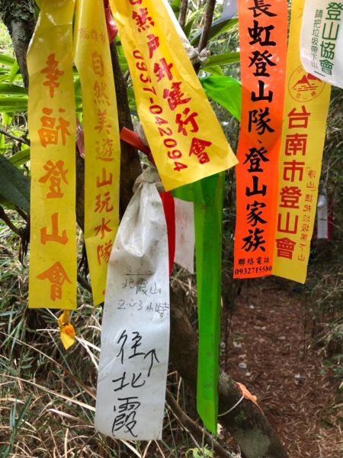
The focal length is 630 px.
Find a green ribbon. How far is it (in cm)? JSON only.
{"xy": [206, 287], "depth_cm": 72.5}
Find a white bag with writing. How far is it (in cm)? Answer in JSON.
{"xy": [136, 323], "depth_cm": 64.0}
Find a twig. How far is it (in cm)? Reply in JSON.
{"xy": [194, 426], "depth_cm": 92.1}
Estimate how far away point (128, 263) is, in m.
0.64
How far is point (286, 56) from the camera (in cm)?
67.8
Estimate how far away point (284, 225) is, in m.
0.72
